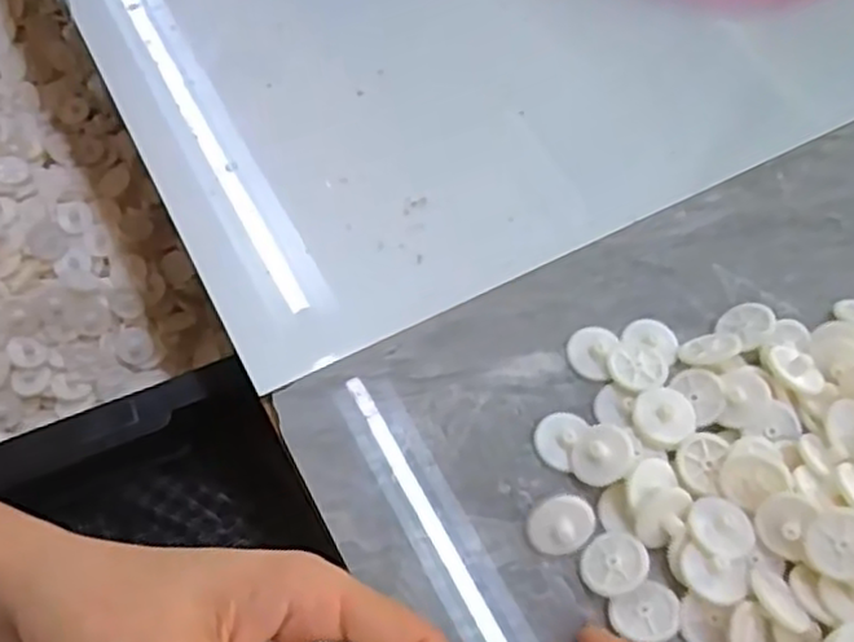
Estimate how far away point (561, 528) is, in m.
0.258
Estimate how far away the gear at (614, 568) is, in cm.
25.7
